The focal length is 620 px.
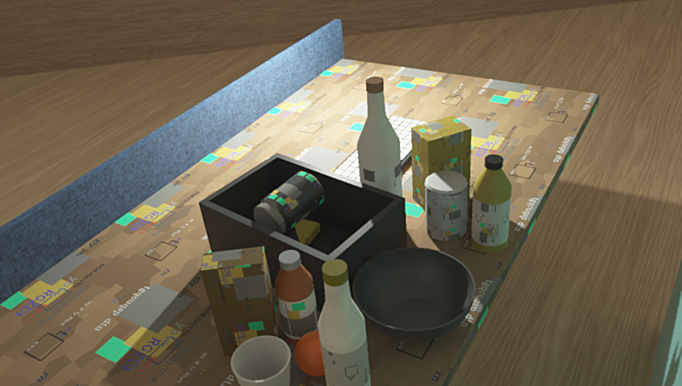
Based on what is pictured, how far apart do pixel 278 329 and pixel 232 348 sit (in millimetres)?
74

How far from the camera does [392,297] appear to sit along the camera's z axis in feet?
3.298

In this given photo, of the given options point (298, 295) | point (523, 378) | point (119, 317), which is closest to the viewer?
point (298, 295)

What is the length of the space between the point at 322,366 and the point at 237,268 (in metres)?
0.181

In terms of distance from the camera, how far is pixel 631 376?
5.645 ft

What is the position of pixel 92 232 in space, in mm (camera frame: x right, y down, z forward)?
(-492, 77, 1227)

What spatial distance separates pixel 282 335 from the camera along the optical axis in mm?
966

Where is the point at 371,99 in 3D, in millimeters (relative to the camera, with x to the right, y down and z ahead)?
(49, -153, 1014)

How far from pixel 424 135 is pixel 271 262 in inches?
14.16

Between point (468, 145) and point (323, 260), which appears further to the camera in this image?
point (468, 145)

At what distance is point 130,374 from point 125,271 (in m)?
0.255

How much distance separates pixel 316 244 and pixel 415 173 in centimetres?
23.7

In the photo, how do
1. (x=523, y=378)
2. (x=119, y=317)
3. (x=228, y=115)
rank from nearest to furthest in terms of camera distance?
(x=119, y=317), (x=228, y=115), (x=523, y=378)

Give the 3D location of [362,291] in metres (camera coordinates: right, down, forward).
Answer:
(0.034, 0.156, 0.978)

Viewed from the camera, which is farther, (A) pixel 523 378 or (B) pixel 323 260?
(A) pixel 523 378

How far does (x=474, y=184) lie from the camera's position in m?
1.047

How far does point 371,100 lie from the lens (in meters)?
1.015

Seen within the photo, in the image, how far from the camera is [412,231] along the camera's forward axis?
1.158m

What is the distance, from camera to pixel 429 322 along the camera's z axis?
95.7cm

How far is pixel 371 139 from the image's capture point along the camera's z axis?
3.411ft

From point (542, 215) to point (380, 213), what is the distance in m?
1.528

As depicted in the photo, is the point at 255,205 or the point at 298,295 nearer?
the point at 298,295

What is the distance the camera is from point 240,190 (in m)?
1.141
